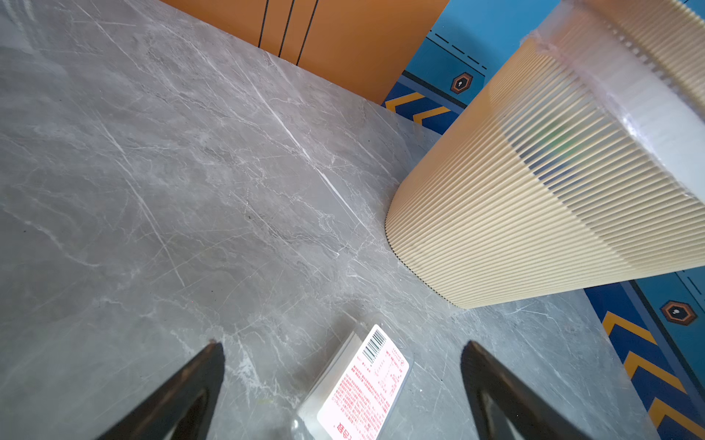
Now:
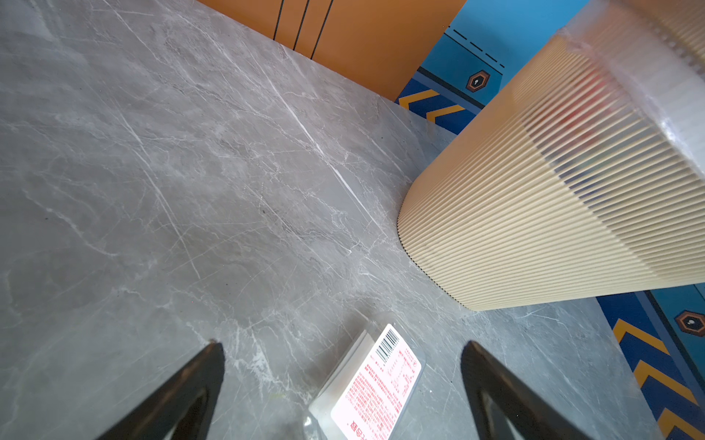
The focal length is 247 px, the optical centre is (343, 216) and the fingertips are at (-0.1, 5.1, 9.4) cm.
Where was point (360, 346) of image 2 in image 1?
[348, 348]
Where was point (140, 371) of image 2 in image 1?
[123, 382]
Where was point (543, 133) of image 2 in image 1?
[518, 131]
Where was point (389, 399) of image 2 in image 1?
[376, 399]
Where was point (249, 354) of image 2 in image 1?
[235, 360]
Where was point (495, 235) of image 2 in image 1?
[480, 232]
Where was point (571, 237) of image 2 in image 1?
[549, 231]
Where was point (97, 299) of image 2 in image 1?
[77, 311]
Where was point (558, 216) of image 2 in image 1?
[536, 212]
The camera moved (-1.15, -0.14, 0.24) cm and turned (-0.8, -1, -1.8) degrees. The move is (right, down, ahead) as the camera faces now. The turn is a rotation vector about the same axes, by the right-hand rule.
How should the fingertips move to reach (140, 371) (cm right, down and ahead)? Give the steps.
In image 1: (123, 382)
Lens distortion: small
With the camera's turn undone = (123, 382) rotated by (0.8, 1, 1.8) degrees = (128, 368)
Parallax in x = 128 - 140 = -12 px
Pixels from centre = 128 - 343 = -215 px
Depth = (focal length * move right - pixels from centre * move ahead) / parallax = (247 * (-1.15) - (-215) * 0.24) / (-12) = (-284.05 - (-51.6)) / (-12) = -232.45 / (-12) = 19.4 cm
Right of the camera ≈ -16.0 cm
Down from the camera ≈ 11.5 cm
From the fingertips = (right, down, depth) - fingertips = (-16.0, 11.5, 19.4) - (-0.1, 5.1, 9.4) = (-15.9, 6.4, 10.0) cm
Between the fingers? no
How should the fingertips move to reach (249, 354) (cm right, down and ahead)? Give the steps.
In image 1: (235, 360)
Lens distortion: small
With the camera's turn undone = (235, 360) rotated by (0.8, 1, 1.8) degrees = (237, 351)
Parallax in x = 237 - 249 = -12 px
Pixels from centre = 237 - 343 = -106 px
Depth = (focal length * move right - pixels from centre * move ahead) / parallax = (247 * (-1.15) - (-106) * 0.24) / (-12) = (-284.05 - (-25.44)) / (-12) = -258.61 / (-12) = 21.6 cm
Right of the camera ≈ -8.3 cm
Down from the camera ≈ 11.3 cm
From the fingertips = (right, down, depth) - fingertips = (-8.3, 11.3, 21.6) - (-0.1, 5.1, 9.4) = (-8.2, 6.2, 12.2) cm
Between the fingers? no
